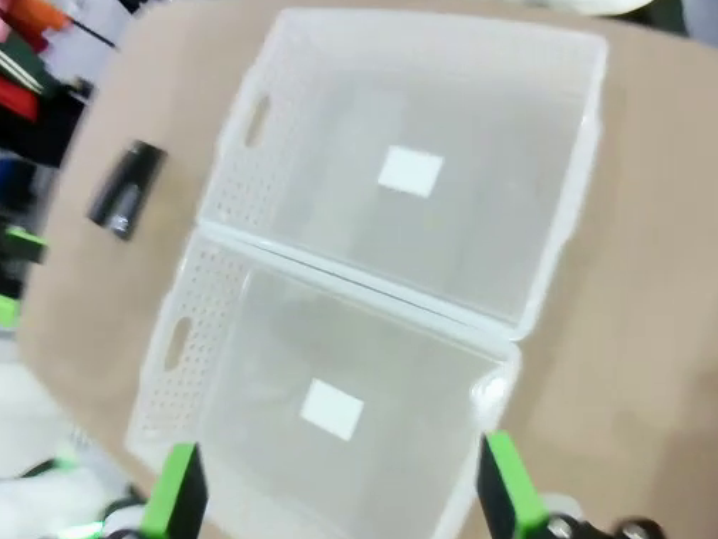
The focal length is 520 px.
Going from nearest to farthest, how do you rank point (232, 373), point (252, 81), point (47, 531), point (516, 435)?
point (516, 435), point (252, 81), point (232, 373), point (47, 531)

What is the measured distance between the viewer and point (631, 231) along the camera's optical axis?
13.09 inches

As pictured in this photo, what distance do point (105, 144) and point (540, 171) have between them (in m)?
0.578

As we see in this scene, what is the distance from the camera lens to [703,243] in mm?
306

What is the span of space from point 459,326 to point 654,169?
190 mm

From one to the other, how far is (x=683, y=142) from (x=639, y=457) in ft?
0.745

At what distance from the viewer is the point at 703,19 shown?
3.650 feet

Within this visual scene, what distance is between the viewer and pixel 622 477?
300 mm

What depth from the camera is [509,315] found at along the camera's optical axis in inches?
14.25

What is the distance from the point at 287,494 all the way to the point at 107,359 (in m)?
0.299

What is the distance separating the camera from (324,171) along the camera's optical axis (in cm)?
46.5

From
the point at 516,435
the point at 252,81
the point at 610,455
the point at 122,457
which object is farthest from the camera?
the point at 122,457

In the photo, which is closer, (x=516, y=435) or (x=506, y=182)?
(x=516, y=435)

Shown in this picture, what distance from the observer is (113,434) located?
540 mm

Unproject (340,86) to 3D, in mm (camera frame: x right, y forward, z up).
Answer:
(-17, 478, 177)

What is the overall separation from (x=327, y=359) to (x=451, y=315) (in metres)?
0.148

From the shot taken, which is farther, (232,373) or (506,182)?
(232,373)

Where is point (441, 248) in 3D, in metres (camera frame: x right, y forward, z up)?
(0.064, 0.398, 0.017)

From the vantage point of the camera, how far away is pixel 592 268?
0.342m

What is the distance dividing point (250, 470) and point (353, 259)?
0.698 ft

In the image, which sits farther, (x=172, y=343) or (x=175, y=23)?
(x=175, y=23)

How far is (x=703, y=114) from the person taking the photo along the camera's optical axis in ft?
1.046

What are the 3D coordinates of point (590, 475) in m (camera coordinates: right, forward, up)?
(0.161, 0.311, -0.139)
